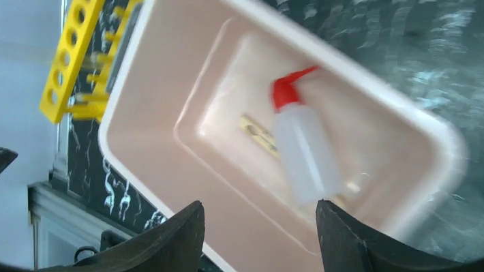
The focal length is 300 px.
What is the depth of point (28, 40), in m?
0.545
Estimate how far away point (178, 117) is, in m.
0.391
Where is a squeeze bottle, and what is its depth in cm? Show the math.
Location: (305, 153)
Edges: (275, 143), (324, 132)
Apparent size = √((324 - 275)² + (143 - 132)²) = 50 px
Physical size ≈ 5.7 cm
Distance = focal length · physical size / apparent size = 300 · 5.7 / 50 = 34.2 cm
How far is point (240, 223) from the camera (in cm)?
33.8
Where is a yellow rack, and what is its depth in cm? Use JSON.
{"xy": [70, 43], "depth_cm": 39.8}
